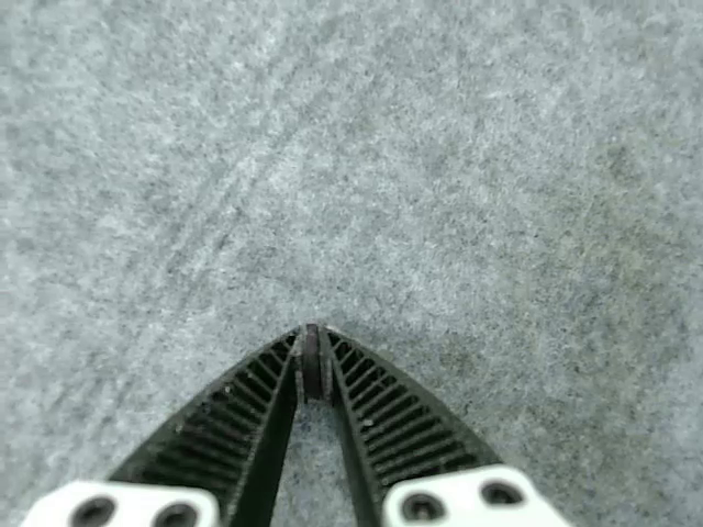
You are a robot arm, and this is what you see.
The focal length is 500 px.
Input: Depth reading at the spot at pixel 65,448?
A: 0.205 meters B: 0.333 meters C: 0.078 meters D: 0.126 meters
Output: D
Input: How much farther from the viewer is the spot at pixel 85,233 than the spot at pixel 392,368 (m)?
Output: 0.024 meters
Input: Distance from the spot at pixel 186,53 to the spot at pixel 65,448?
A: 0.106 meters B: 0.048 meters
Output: A
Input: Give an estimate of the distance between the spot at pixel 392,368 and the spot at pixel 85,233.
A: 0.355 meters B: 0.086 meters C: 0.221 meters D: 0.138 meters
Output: B
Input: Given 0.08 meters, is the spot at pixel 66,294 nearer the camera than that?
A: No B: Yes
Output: A
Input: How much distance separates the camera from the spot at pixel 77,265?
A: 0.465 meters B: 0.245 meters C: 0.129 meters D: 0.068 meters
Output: C
